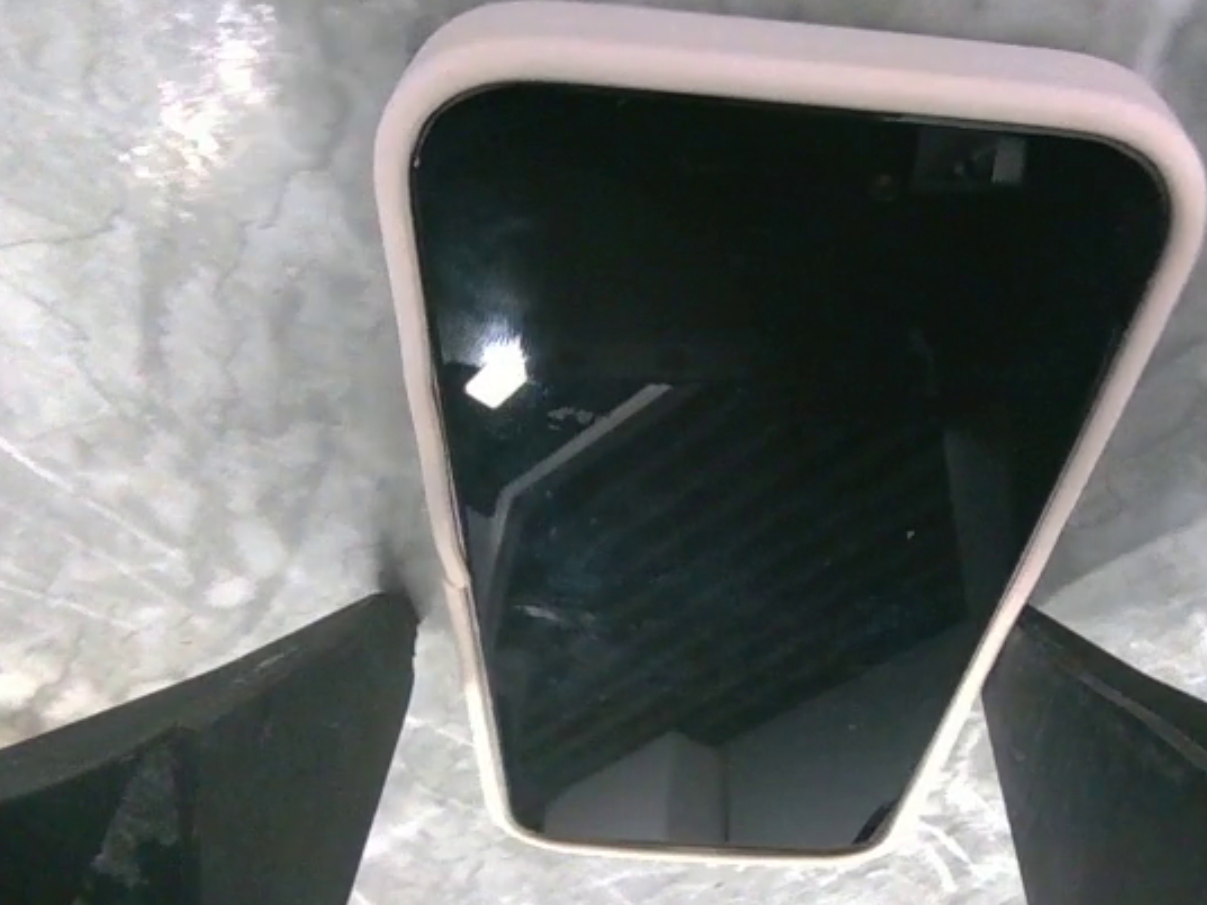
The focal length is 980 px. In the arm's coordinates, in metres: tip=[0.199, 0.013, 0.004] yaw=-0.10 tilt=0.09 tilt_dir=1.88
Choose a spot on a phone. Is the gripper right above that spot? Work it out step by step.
Phone: at (789, 253)
Where the gripper would land: (687, 608)
Error right in the image ≈ 0.012 m
Error up in the image ≈ 0.068 m
Image right, in the arm's axes = (cos(yaw), sin(yaw)) = (cos(-0.10), sin(-0.10)) = (0.995, -0.100)
Image up, in the arm's axes = (-sin(yaw), cos(yaw)) = (0.100, 0.995)
Move = error right × image right + error up × image up = 0.012 × (0.995, -0.100) + 0.068 × (0.100, 0.995) = (0.019, 0.066) m
New position = tip + move = (0.199, 0.013) + (0.019, 0.066) = (0.218, 0.079) m
Length of the move = √(0.019² + 0.066²) = 0.069 m
Lined up (within 0.02 m)? 0.069 ≥ 0.02, so no
